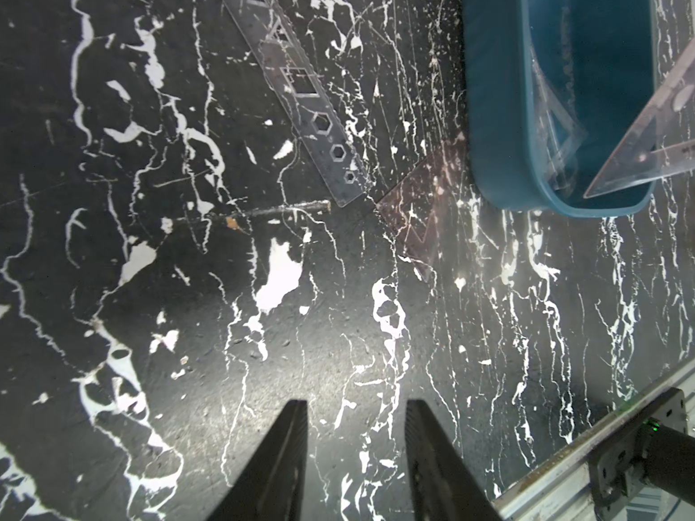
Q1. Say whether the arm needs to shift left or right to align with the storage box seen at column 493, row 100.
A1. right

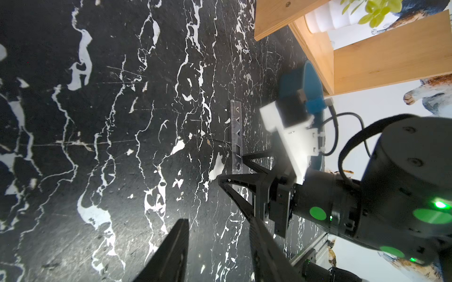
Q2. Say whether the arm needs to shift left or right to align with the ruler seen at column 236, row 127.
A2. right

